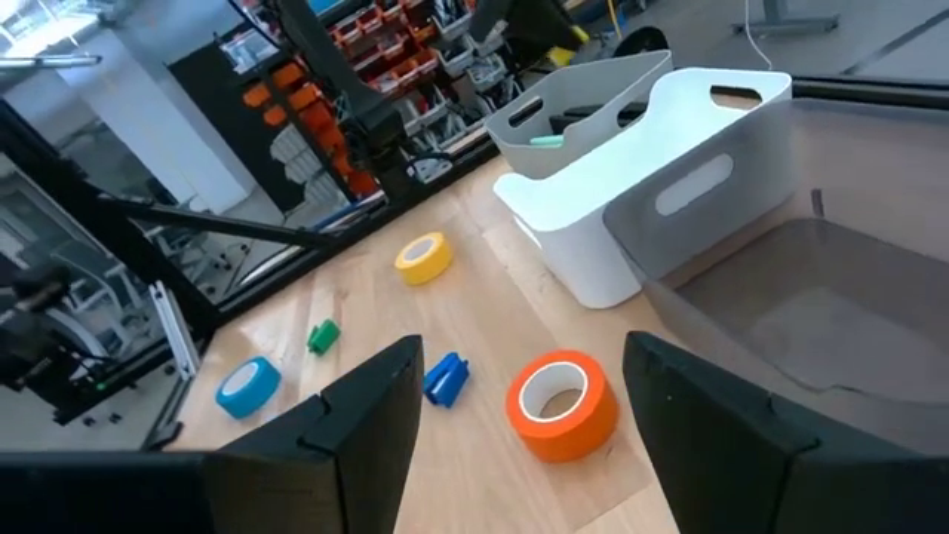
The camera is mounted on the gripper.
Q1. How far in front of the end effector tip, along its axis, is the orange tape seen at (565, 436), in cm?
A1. Around 11.2 centimetres to go.

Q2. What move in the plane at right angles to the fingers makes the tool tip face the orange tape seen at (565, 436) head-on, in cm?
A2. Translate 3.7 centimetres right and 11.7 centimetres down.

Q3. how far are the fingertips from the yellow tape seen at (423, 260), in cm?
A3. It's 40.6 centimetres.

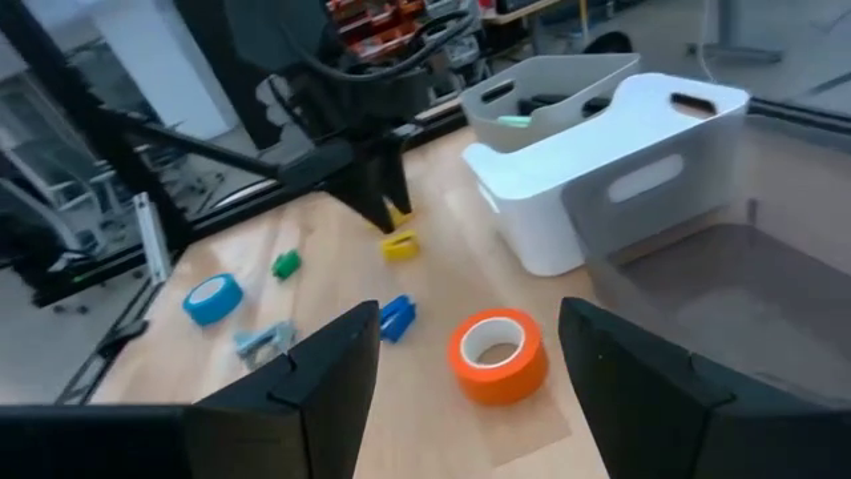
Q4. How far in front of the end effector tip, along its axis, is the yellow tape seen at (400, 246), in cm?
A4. Around 31.6 centimetres to go.

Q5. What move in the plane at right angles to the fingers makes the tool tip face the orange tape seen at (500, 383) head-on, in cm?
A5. Translate 3.3 centimetres right and 11.3 centimetres down.

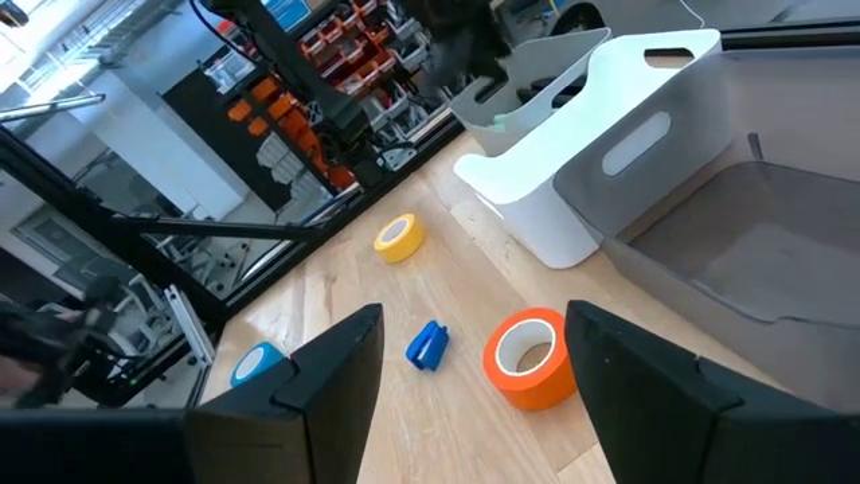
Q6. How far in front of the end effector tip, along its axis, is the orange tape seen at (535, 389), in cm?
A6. Around 11.2 centimetres to go.

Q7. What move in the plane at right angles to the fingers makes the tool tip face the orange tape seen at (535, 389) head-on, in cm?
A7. Translate 5.0 centimetres right and 11.3 centimetres down.

